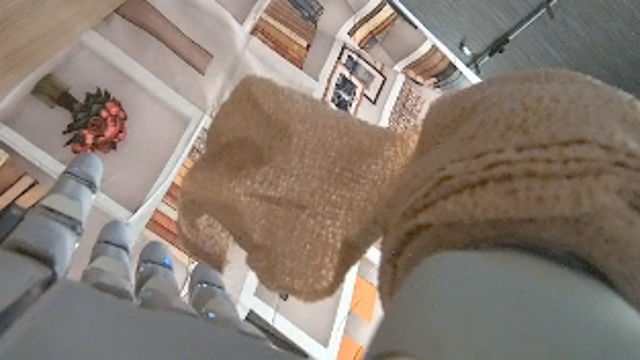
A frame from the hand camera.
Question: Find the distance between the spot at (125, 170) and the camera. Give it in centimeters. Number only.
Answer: 51.7

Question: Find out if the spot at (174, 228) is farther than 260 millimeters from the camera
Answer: yes

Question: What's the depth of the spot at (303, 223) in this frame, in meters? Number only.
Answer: 0.125

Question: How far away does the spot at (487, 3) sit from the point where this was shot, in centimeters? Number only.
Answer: 193.2

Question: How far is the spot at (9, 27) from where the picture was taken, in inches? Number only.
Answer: 15.1

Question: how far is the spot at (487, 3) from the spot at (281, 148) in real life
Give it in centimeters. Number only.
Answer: 200.1

